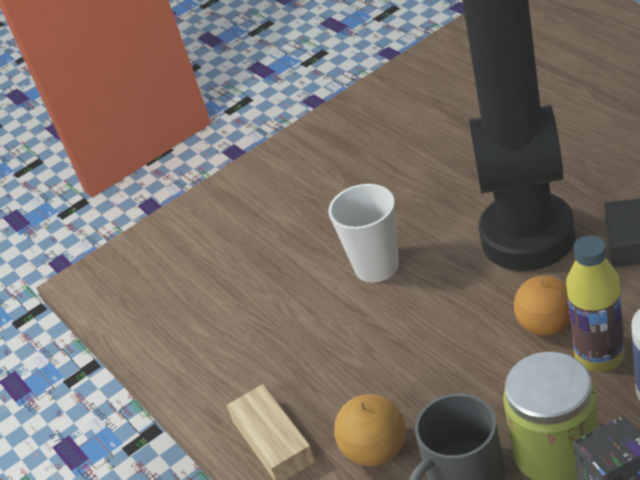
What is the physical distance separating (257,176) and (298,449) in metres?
0.50

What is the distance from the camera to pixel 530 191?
52.51 inches

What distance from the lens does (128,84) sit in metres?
2.64

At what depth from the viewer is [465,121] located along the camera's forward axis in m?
1.62

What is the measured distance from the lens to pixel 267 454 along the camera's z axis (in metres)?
1.24

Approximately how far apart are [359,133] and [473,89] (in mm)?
172

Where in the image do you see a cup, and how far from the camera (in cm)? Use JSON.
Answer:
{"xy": [371, 240], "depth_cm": 137.2}

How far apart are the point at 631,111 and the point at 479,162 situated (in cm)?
35.8

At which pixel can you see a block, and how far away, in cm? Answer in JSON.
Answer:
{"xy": [270, 433], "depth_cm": 125.5}

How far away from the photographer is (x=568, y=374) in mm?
1125

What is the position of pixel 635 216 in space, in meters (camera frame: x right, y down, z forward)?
(0.359, -0.027, 1.366)

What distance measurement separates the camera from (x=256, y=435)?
4.126 ft

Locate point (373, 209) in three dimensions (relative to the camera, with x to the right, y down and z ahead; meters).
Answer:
(0.064, -0.036, 1.427)

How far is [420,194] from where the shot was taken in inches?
60.16

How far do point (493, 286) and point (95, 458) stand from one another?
40.37 inches

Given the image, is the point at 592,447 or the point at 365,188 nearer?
the point at 592,447

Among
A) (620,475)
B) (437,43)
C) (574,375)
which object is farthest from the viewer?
(437,43)

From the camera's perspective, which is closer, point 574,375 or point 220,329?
point 574,375

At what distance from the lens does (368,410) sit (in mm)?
1198
